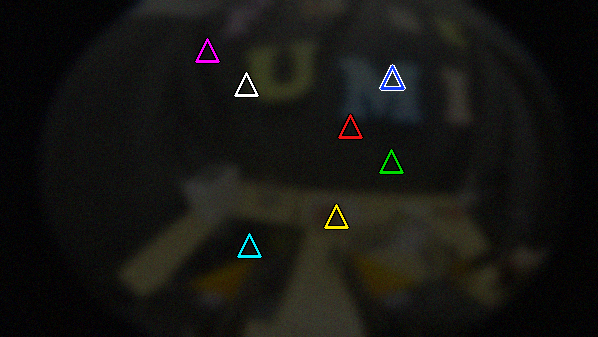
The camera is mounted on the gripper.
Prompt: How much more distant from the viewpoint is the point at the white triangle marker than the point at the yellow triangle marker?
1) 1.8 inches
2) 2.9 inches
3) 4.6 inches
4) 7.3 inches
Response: 3)

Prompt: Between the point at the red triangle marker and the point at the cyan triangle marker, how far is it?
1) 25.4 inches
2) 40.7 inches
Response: 1)

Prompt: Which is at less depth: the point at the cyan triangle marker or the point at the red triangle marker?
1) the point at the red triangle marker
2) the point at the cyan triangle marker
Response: 2)

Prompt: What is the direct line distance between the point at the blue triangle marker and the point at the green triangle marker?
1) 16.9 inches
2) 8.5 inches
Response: 1)

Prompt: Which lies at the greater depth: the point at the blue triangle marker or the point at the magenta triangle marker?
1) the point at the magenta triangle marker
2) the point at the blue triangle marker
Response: 1)

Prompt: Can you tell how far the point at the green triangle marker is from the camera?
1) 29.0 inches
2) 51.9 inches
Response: 1)

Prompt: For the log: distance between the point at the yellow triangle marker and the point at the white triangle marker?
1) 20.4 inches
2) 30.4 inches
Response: 2)

